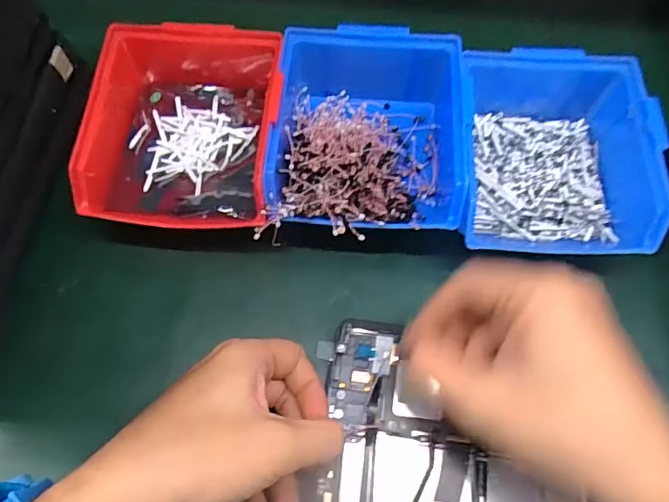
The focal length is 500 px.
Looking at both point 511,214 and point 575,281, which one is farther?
point 511,214

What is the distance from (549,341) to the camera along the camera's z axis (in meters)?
0.211

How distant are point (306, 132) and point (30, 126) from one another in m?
0.181

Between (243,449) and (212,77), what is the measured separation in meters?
0.281

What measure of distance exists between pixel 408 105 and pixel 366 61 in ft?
0.162

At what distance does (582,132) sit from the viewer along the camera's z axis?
38.7 centimetres

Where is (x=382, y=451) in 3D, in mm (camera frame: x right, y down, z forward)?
(27, 112, 280)

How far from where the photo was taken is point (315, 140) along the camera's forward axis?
1.144 feet

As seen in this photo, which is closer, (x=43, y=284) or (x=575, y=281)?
(x=575, y=281)

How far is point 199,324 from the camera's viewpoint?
0.346m

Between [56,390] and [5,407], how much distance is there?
28mm

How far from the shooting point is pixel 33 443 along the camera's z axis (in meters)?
0.313

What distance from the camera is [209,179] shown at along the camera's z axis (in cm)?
34.0

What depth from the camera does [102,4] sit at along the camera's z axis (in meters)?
0.712

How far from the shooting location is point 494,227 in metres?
0.357

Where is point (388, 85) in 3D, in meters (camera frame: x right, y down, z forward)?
(0.042, -0.129, 0.392)

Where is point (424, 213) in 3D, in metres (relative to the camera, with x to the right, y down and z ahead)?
(0.064, -0.027, 0.356)

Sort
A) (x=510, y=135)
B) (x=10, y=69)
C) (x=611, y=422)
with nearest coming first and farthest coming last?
(x=611, y=422) < (x=10, y=69) < (x=510, y=135)

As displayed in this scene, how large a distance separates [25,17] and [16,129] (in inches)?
2.79

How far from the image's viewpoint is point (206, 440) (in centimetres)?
22.1

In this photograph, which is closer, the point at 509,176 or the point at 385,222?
the point at 385,222

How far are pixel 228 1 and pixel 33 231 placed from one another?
0.606m

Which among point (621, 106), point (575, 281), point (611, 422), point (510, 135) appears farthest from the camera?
point (510, 135)
